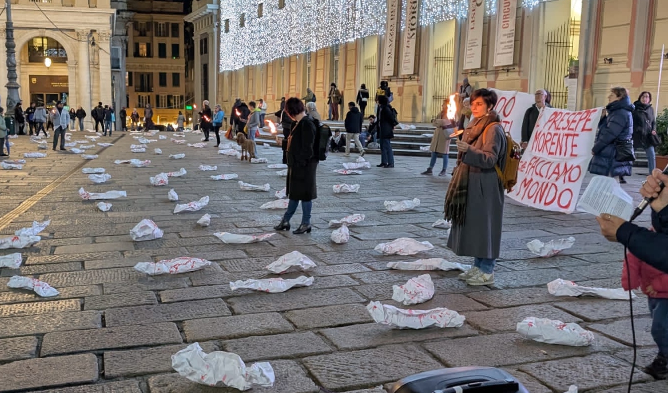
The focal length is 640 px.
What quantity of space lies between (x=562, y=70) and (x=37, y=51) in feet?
114

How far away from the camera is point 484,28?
2025cm

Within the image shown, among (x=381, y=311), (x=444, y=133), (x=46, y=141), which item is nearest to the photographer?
(x=381, y=311)

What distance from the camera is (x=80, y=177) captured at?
41.9 feet

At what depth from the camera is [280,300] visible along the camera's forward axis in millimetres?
4792

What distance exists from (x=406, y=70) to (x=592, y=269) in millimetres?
18665

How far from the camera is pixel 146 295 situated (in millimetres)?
4876

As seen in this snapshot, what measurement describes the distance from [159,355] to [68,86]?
42.1 metres

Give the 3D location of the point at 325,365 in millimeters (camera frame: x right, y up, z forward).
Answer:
(-50, -941, 3574)

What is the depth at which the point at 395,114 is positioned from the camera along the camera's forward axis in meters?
14.6

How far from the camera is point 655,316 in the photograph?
337 centimetres

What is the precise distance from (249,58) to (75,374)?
4411 centimetres

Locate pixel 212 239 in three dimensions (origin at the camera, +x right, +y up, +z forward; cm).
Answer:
(-132, -47, 699)

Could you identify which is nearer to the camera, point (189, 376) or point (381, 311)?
point (189, 376)

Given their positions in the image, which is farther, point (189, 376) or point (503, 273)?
point (503, 273)

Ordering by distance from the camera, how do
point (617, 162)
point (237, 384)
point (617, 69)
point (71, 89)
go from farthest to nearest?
point (71, 89) > point (617, 69) > point (617, 162) > point (237, 384)

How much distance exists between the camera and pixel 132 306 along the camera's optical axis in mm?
4600

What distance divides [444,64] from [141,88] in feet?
191

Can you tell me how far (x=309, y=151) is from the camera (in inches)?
283

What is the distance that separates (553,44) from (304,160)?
43.3ft

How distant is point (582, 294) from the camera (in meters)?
4.94

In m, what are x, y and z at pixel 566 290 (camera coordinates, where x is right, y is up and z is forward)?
(1.81, -0.73, 4.94)

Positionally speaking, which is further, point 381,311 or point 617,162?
point 617,162
